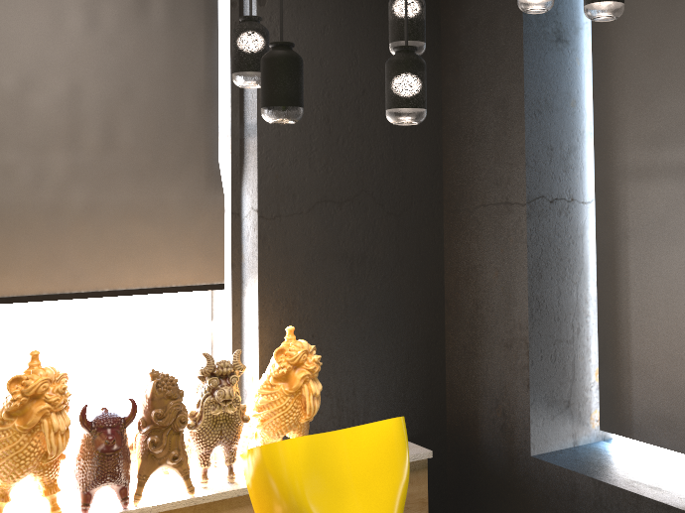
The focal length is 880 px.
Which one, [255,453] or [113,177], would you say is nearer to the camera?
[255,453]

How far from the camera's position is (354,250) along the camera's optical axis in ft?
14.9

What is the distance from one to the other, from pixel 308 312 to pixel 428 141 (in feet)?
3.76

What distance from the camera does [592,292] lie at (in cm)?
446

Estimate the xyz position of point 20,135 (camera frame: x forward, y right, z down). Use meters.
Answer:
(3.93, -1.43, -0.54)

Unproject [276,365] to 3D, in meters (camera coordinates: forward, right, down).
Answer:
(3.87, -0.28, 0.47)

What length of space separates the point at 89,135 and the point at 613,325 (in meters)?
2.68

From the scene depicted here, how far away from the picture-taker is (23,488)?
3846 mm

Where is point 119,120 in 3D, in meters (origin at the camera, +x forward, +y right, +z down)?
(4.14, -1.05, -0.64)

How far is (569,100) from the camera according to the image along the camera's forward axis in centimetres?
433

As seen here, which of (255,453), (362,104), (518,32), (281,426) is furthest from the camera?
(362,104)

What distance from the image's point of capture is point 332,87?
175 inches

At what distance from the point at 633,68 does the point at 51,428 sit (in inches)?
118

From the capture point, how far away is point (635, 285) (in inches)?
165

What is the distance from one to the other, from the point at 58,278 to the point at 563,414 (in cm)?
249

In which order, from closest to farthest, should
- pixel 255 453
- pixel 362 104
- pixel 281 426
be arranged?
pixel 255 453 < pixel 281 426 < pixel 362 104

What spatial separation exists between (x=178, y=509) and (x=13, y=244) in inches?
53.0

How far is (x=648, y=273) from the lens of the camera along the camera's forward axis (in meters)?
4.13

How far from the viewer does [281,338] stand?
4.37 meters

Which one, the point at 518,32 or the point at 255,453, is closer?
the point at 255,453

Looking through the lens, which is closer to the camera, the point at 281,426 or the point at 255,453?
the point at 255,453

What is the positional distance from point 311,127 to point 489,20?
1070 millimetres

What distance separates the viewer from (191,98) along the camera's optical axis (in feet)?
14.1
